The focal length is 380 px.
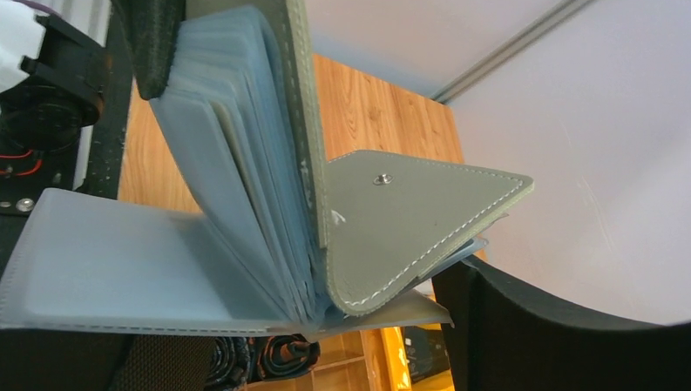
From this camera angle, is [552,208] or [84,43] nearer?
[84,43]

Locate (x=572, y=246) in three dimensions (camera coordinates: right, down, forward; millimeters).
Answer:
(417, 94, 684)

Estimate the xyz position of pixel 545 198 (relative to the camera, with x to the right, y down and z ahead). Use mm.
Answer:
(395, 5, 733)

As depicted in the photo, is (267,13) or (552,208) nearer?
(267,13)

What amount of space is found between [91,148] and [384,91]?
56.4 cm

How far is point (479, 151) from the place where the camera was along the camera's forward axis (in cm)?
86.6

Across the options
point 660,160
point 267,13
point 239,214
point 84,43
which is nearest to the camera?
point 267,13

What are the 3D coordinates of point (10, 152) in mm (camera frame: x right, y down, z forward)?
(-344, -44, 384)

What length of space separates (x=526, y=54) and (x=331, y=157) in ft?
1.626

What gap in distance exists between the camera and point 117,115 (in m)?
0.476

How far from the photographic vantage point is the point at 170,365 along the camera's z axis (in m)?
0.096

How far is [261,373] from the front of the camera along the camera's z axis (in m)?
0.407

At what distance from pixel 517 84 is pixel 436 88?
0.189 m

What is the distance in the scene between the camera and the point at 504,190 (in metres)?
0.119

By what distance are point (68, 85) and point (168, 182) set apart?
0.181m

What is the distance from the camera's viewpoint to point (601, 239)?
64.6 centimetres

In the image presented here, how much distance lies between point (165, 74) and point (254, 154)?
49mm

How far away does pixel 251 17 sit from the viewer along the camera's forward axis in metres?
0.067

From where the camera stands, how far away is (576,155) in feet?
2.278

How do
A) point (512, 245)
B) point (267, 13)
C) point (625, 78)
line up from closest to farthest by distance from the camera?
point (267, 13), point (625, 78), point (512, 245)

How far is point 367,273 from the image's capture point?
0.096 m

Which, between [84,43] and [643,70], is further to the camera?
[643,70]

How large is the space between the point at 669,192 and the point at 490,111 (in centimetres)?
37.9
